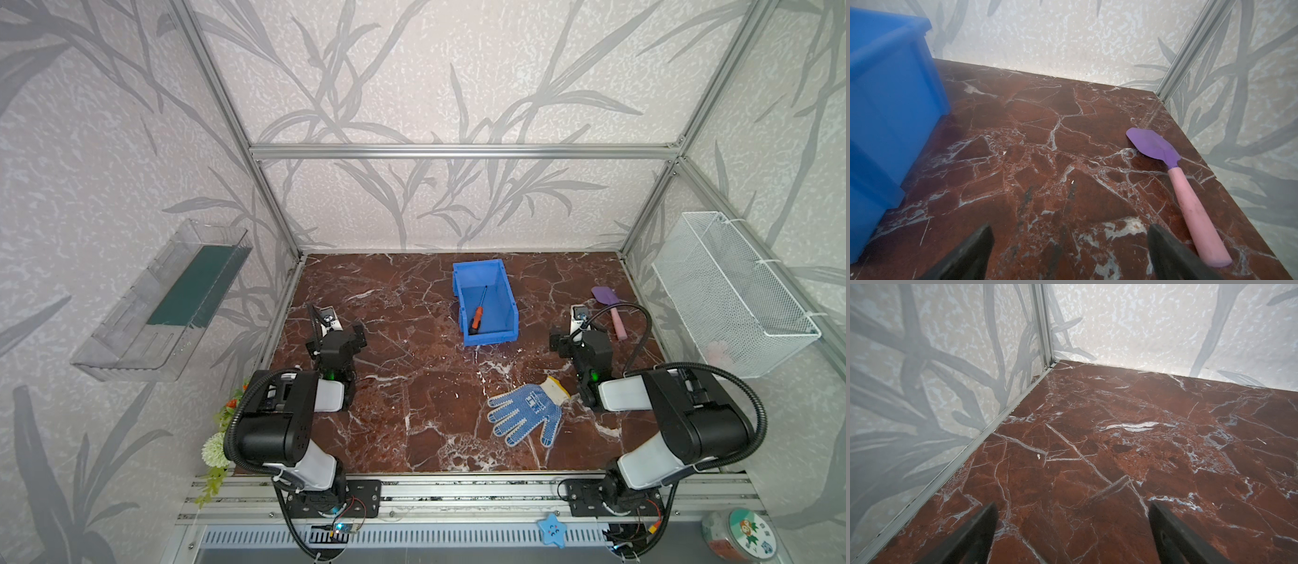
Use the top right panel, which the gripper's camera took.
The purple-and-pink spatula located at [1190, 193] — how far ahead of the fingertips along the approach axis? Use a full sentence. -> The remaining forward travel before the fingers are even with the purple-and-pink spatula located at [1190, 193] is 0.08 m.
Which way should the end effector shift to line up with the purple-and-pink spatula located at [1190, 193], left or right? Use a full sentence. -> For alignment with the purple-and-pink spatula located at [1190, 193], the direction of travel is right.
